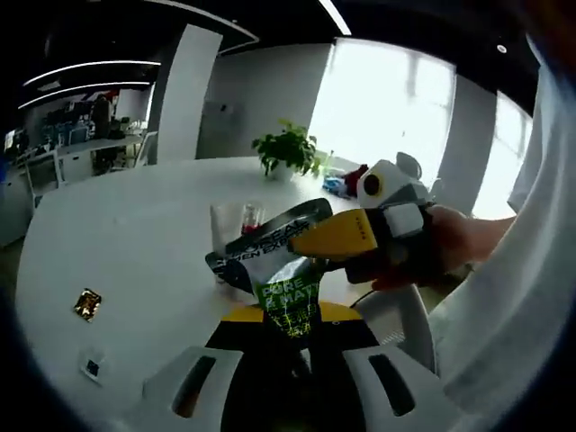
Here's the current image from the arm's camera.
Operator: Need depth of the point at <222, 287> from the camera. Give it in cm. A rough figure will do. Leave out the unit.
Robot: 31
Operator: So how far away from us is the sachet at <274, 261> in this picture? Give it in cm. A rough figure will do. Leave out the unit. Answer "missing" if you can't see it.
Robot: 10
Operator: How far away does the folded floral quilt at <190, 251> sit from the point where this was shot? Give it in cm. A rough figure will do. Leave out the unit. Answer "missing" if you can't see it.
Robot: missing
